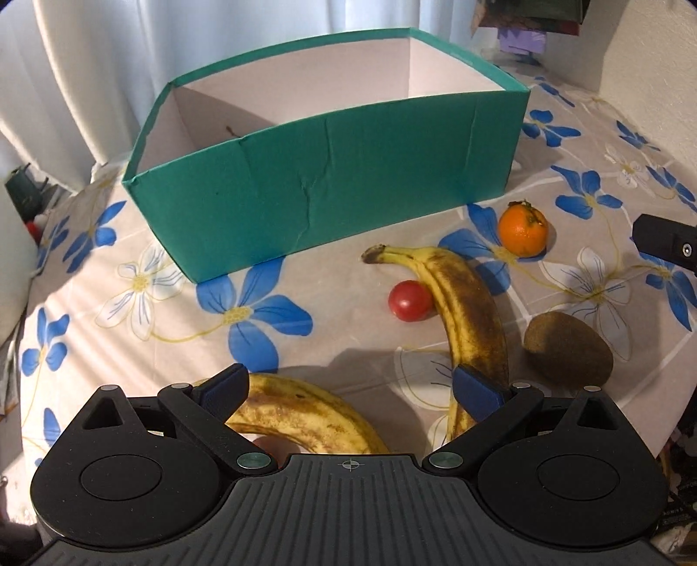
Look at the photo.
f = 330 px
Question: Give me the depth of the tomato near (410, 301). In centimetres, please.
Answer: It's roughly 20.0 cm from the lens.

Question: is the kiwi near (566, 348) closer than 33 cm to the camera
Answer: yes

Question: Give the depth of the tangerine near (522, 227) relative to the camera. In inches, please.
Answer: Maybe 8.3 in.

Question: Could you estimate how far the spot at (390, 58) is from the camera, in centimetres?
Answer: It's roughly 31.9 cm from the lens.

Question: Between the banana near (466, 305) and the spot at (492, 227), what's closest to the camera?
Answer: The banana near (466, 305) is closer to the camera.

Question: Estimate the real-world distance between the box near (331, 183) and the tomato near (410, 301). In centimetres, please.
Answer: Roughly 9.1 cm in a straight line.

